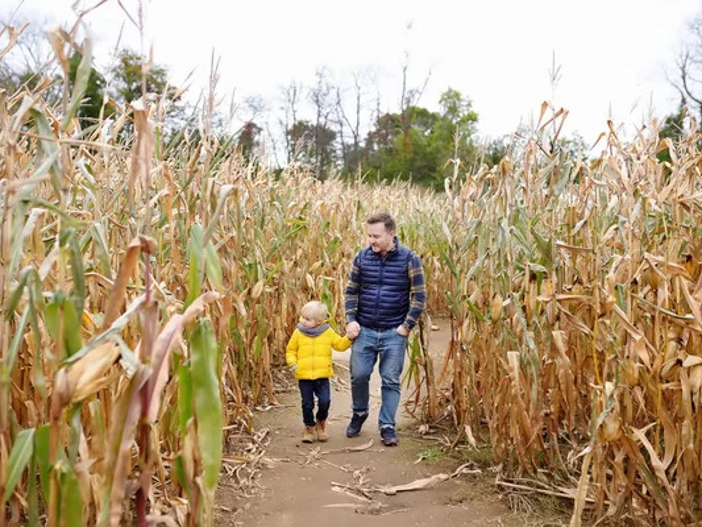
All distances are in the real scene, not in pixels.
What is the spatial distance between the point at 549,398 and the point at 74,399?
8.40 ft

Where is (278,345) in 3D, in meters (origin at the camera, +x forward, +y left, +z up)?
(5.34, 0.63, -0.71)

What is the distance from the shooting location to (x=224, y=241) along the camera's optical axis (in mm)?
3189

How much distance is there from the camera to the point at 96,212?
86.7 inches

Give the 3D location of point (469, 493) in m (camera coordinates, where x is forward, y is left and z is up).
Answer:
(3.23, -0.61, -1.19)

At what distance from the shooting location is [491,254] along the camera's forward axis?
11.2 feet

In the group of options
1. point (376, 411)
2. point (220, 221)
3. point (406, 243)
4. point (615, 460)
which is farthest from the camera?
point (406, 243)

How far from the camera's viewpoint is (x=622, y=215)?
2853 millimetres

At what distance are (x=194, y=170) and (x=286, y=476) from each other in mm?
1766

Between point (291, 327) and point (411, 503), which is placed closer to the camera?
point (411, 503)

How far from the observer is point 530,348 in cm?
293

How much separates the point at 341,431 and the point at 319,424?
282 millimetres

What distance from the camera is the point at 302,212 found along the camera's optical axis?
5891 mm

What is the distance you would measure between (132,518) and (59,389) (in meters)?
1.45

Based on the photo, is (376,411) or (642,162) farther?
(376,411)

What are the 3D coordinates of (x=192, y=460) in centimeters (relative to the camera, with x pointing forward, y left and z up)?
(162, 42, -52)

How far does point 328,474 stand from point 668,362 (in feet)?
6.27

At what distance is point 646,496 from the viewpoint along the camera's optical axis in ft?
8.50

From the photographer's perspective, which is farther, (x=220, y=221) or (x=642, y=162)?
(x=220, y=221)

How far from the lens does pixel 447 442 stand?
3872 mm

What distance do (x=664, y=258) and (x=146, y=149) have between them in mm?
2189

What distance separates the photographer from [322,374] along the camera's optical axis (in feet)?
13.2

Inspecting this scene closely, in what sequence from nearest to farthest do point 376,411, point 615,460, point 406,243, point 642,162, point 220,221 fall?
point 615,460 < point 642,162 < point 220,221 < point 376,411 < point 406,243
